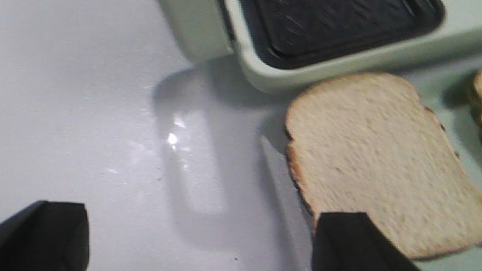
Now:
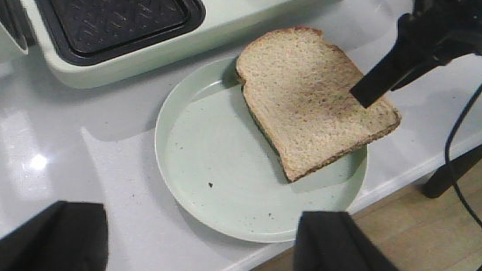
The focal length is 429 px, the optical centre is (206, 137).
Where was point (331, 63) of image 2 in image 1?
out of view
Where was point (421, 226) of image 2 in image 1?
out of view
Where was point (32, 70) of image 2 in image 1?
[215, 67]
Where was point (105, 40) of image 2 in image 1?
[311, 41]
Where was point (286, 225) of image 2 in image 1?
out of view
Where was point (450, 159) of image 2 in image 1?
out of view
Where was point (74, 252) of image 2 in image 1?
on the gripper
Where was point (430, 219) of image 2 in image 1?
out of view
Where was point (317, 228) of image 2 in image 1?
on the gripper
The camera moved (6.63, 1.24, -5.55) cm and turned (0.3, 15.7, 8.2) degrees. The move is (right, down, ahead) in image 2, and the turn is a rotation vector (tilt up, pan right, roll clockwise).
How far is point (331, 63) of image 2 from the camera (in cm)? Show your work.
In image 1: out of view, so can't triangulate
Estimated depth ≈ 40.2 cm
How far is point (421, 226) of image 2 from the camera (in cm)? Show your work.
In image 1: out of view, so can't triangulate
Estimated depth ≈ 122.3 cm
